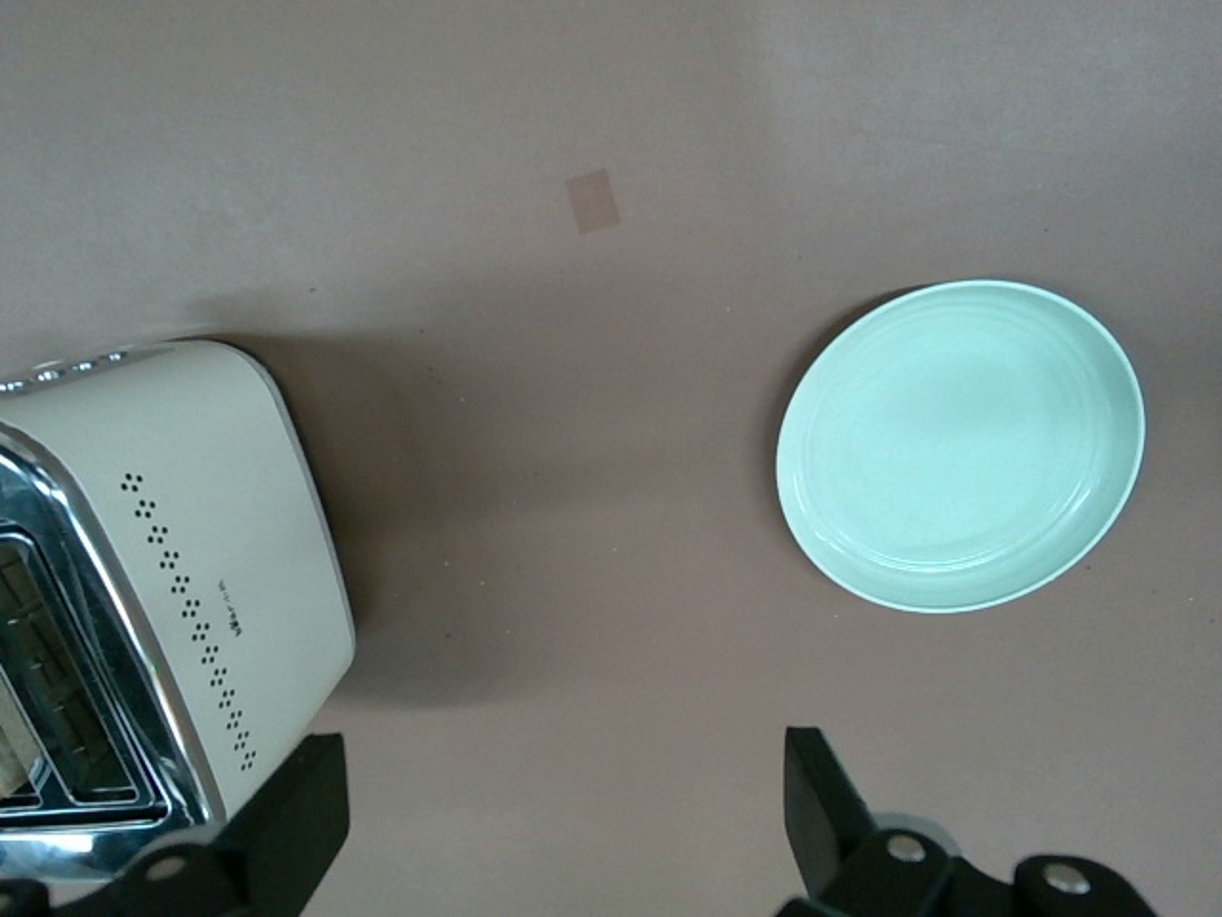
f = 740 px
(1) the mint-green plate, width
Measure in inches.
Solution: 7.8
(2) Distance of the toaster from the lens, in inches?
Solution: 13.4
